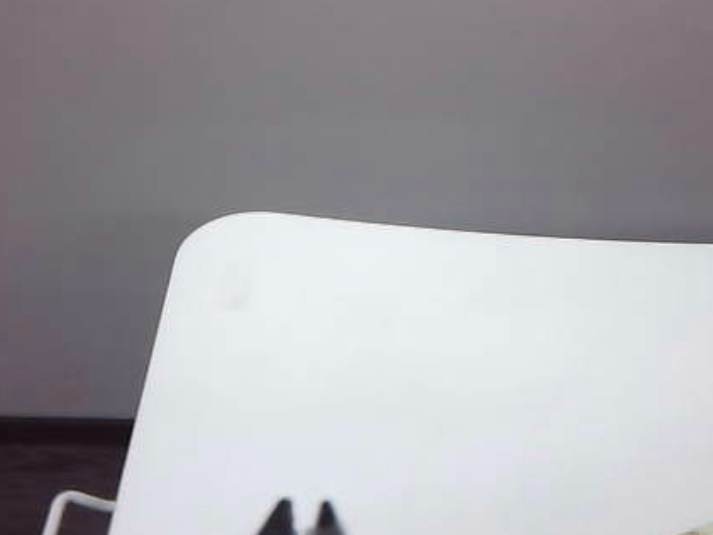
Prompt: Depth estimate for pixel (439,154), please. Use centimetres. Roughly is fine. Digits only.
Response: 85

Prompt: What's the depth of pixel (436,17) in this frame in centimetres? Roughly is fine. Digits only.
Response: 74

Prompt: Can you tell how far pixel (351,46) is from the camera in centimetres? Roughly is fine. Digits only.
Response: 77

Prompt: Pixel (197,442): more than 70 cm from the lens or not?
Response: nope

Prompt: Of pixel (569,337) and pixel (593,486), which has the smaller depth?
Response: pixel (593,486)

